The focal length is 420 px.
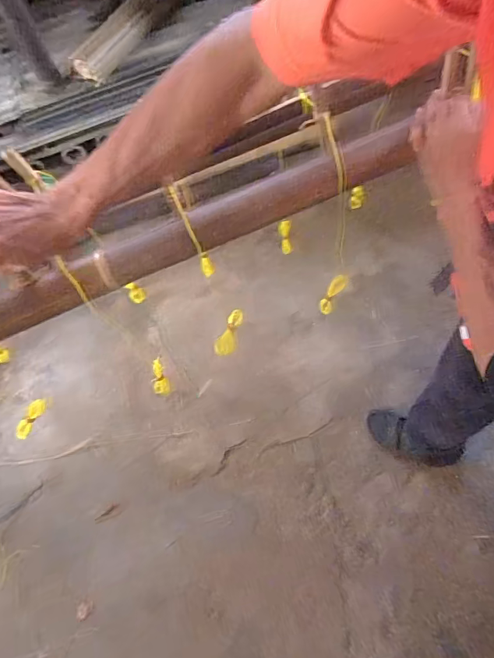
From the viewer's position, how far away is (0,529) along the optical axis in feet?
3.891

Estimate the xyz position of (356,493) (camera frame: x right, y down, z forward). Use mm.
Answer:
(296, 443, 1136)

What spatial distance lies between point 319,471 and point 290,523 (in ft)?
0.523

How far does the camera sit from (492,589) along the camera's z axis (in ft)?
3.381

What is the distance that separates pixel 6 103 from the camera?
4.121ft

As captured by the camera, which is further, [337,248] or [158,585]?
[337,248]

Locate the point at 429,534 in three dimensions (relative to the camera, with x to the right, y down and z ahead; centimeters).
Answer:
(46.9, 53.1, 108.8)

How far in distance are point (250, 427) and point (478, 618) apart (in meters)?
0.716

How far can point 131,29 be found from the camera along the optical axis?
51.93 inches

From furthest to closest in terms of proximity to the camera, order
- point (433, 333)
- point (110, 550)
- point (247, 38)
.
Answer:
point (433, 333), point (110, 550), point (247, 38)

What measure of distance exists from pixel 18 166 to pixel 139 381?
36.93 inches

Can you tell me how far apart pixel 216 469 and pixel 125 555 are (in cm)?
32.9

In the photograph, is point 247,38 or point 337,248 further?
point 337,248

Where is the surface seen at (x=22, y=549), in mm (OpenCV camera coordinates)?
(-621, 610, 1167)

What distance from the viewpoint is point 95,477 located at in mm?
1227

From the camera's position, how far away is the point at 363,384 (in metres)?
1.260

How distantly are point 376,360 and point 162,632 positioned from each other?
937 millimetres

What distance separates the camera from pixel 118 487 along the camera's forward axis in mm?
1204

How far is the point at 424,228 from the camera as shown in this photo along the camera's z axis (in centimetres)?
133.5

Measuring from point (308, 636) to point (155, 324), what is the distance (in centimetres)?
97.5

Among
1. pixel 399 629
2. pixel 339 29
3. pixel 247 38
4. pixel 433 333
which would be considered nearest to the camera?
pixel 339 29

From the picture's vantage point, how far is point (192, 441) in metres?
1.226

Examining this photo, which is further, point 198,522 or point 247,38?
point 198,522
